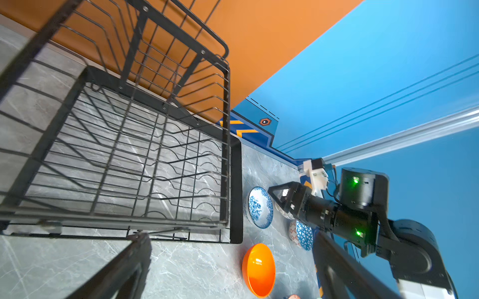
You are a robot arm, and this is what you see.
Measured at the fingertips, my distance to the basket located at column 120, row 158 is 0.370 m.
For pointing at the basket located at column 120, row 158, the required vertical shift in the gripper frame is down.
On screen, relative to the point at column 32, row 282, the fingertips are higher.
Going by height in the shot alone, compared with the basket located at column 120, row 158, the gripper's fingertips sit lower.
